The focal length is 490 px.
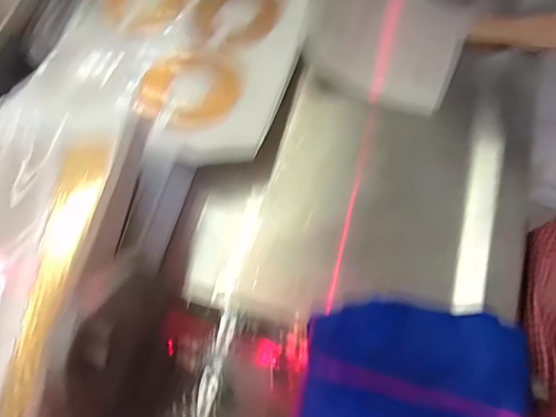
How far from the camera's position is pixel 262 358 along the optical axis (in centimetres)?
34.1

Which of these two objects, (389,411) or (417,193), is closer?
(389,411)

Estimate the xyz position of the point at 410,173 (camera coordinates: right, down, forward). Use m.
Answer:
(0.106, -0.029, 0.396)

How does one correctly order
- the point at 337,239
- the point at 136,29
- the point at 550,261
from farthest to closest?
the point at 136,29 → the point at 337,239 → the point at 550,261

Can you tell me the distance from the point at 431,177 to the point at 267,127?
138 millimetres

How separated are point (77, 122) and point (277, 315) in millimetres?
206

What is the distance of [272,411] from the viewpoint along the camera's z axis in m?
0.327

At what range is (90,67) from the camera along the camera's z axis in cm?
42.0

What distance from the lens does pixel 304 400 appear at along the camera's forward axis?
308 millimetres

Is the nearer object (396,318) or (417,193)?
(396,318)

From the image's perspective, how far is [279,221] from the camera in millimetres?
386

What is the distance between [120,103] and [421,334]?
27.6 centimetres

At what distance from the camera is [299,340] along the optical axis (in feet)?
1.114

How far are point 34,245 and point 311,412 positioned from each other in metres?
0.216

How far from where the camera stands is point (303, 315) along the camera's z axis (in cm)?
34.8

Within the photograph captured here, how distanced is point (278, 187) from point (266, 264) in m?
0.064

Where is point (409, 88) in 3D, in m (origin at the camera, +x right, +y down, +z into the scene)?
(0.111, -0.102, 0.410)

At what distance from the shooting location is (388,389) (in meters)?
0.301

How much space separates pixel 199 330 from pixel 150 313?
5.0 centimetres

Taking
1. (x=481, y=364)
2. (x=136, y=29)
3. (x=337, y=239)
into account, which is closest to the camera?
(x=481, y=364)

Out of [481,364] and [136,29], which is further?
[136,29]

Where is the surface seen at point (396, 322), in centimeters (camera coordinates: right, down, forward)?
(7.4, 7.1, 31.3)

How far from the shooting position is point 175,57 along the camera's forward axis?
0.434 metres
